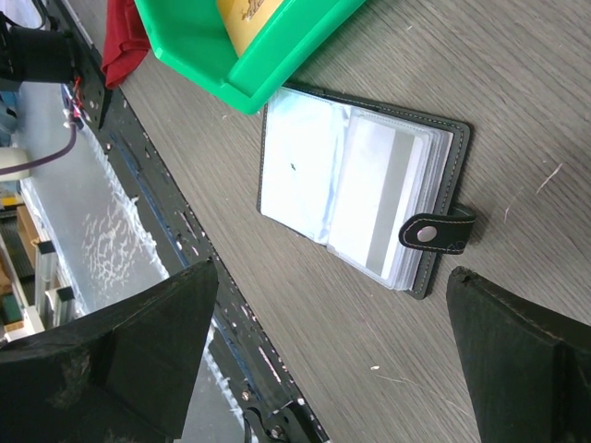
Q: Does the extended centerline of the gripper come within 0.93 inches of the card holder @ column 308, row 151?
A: Nope.
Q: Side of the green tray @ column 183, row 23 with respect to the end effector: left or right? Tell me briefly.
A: Left!
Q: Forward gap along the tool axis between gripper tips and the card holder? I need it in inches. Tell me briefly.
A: Estimated 4.9 inches.
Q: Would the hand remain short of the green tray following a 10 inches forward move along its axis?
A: Nope.
